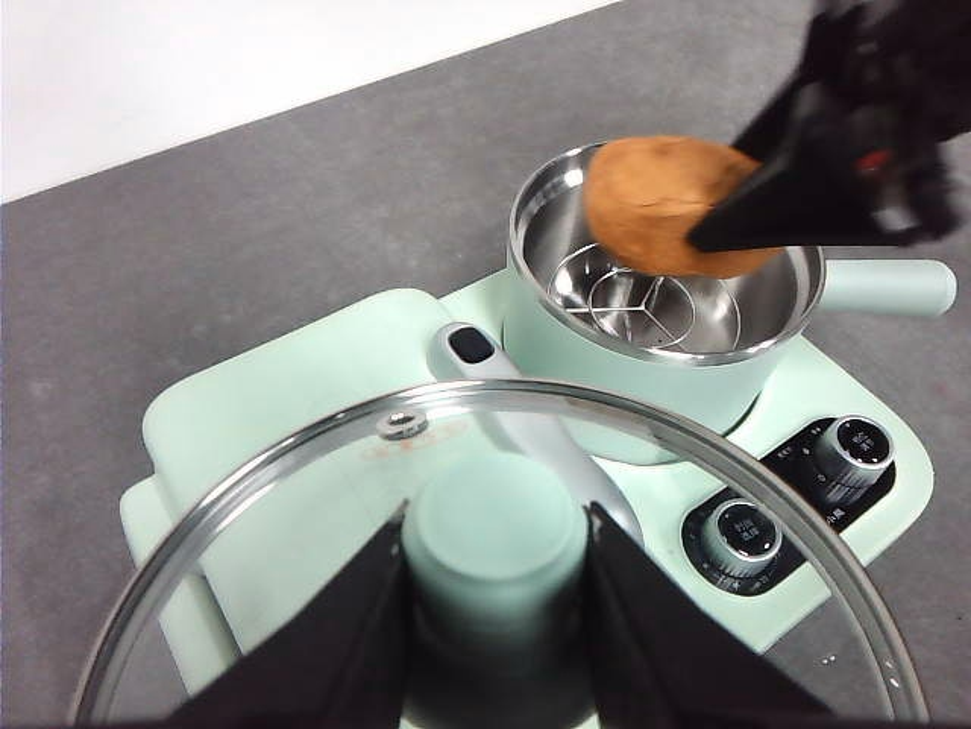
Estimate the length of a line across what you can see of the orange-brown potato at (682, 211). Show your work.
Physical size: about 6.5 cm
Edges: (682, 137), (682, 274)
Size in pixels = 274 - 137 = 137 px
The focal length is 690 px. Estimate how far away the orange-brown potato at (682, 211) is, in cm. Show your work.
Distance from the camera = focal length * physical size / size in pixels = 690 * 6.5 / 137 = 32.7 cm
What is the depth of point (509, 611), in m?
0.097
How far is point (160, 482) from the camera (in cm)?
31.8
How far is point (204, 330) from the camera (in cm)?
47.5
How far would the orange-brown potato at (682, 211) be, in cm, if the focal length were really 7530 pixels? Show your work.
Distance from the camera = focal length * physical size / size in pixels = 7530 * 6.5 / 137 = 357.3 cm
